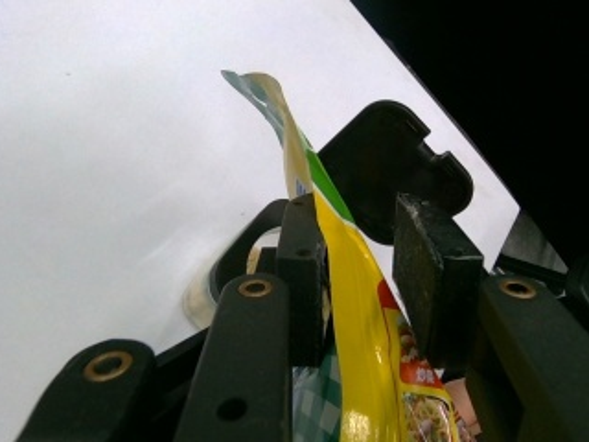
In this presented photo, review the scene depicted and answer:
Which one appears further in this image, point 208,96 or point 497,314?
point 208,96

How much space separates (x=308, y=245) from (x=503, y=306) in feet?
0.13

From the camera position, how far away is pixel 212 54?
344 mm

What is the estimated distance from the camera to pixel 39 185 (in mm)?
255

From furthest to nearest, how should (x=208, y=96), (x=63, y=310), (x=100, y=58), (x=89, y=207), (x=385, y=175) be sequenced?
1. (x=208, y=96)
2. (x=100, y=58)
3. (x=89, y=207)
4. (x=63, y=310)
5. (x=385, y=175)

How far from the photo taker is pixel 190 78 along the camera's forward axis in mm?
327

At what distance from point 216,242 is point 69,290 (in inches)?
3.75

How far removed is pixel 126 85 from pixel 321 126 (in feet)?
0.55

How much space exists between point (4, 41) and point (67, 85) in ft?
0.14

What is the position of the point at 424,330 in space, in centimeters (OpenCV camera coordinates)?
(2.8, 2.3, 8.4)

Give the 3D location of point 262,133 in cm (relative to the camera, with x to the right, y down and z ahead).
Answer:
(-2.7, -7.4, 34.2)

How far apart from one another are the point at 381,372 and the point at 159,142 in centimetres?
26.1

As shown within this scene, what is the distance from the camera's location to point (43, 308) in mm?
236

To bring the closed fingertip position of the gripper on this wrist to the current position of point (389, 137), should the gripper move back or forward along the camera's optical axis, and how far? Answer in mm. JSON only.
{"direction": "forward", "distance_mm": 88}

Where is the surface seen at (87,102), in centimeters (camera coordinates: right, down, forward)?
(-14.2, -8.2, 28.4)

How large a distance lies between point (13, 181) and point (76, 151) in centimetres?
3.9

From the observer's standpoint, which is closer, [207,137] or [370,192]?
[370,192]

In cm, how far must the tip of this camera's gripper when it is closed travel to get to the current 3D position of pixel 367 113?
10.4

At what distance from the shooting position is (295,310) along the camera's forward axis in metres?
0.08

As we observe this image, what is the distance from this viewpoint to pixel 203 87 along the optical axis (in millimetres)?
330

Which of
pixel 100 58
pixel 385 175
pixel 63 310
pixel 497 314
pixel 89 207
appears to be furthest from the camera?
pixel 100 58

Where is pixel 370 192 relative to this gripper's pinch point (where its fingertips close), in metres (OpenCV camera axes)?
(0.026, -0.018, 0.112)

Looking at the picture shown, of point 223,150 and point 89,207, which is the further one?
point 223,150

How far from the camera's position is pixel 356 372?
83mm

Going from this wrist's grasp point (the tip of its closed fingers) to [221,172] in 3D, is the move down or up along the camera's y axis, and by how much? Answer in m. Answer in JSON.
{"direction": "up", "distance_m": 0.040}

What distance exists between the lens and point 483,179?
0.46 metres

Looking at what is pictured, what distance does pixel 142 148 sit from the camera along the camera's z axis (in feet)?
0.96
